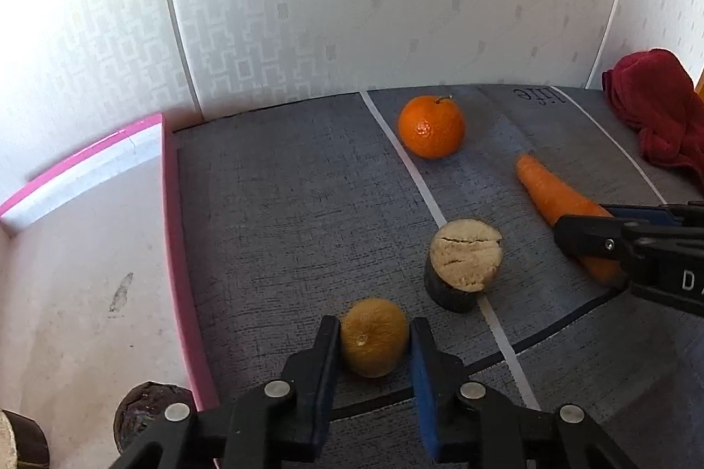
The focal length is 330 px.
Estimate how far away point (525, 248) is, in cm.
15.4
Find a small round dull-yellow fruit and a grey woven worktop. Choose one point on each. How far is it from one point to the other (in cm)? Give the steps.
Small round dull-yellow fruit: pixel (374, 338), depth: about 10.6 cm
Grey woven worktop: pixel (289, 208), depth: about 16.5 cm
Difference across the image: about 6.4 cm
Depth difference = 16.5 - 10.6 = 5.9 cm
Distance = sqrt(difference across the image^2 + depth difference^2) = sqrt(6.4^2 + 5.9^2) = 8.7 cm
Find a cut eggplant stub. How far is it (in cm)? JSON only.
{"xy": [463, 262], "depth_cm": 12.3}
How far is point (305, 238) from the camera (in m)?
0.154
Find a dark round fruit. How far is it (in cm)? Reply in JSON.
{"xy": [144, 411], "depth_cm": 8.2}
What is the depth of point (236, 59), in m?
0.187
